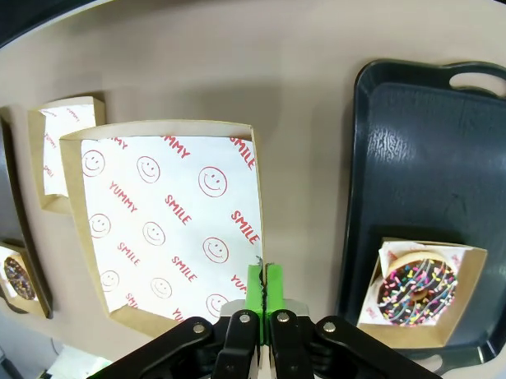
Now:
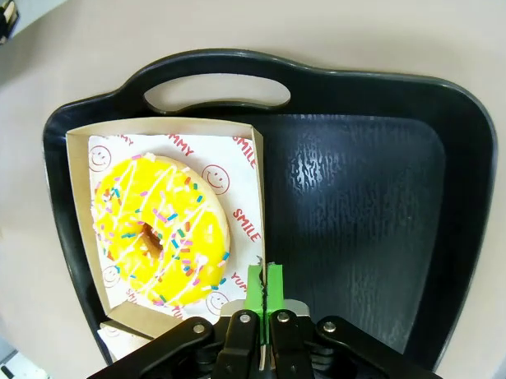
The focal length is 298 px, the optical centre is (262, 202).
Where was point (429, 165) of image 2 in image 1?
out of view
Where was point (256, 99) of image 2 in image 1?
[494, 91]
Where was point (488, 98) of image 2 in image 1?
out of view
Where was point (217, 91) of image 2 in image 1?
[478, 83]
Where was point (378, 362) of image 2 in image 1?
on the gripper
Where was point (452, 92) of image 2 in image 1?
out of view
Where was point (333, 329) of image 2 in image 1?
on the gripper
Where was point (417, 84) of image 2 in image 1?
out of view
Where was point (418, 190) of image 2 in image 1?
out of view
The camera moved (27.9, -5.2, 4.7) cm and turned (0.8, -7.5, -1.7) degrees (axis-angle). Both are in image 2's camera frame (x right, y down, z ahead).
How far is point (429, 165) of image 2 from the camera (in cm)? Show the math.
Same point in image 1: out of view, so can't triangulate
Depth ≈ 13.8 cm
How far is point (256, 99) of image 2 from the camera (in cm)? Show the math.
Same point in image 1: (494, 91)
Lens distortion: too large to triangulate
Depth ≈ 15.2 cm
